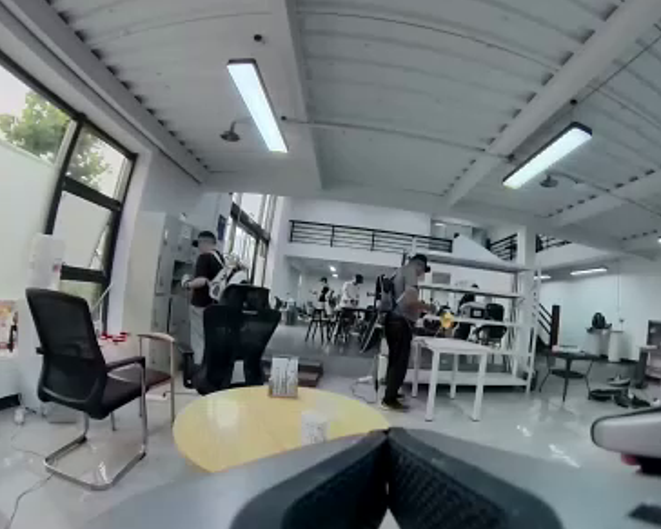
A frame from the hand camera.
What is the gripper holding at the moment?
Nothing

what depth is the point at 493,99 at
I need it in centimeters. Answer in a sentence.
The point at 493,99 appears at a camera distance of 195 cm.

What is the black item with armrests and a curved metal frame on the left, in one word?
Chair

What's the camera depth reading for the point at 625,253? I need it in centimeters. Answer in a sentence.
The point at 625,253 appears at a camera distance of 351 cm.

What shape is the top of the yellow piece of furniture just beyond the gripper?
Its top is round.

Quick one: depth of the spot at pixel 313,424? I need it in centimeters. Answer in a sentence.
In this image, the depth of the spot at pixel 313,424 is roughly 58 cm.

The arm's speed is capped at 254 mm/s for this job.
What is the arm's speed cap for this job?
254 mm/s

